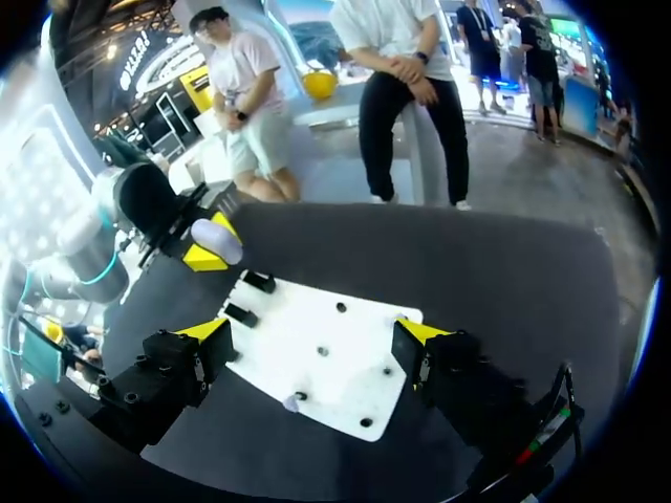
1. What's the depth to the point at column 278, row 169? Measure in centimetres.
118 cm
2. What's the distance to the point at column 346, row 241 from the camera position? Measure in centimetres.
35 cm
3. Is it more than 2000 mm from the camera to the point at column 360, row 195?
No
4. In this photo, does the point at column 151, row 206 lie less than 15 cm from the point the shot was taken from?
No
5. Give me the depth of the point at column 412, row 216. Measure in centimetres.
33 cm
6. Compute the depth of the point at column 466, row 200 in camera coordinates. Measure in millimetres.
1176 mm
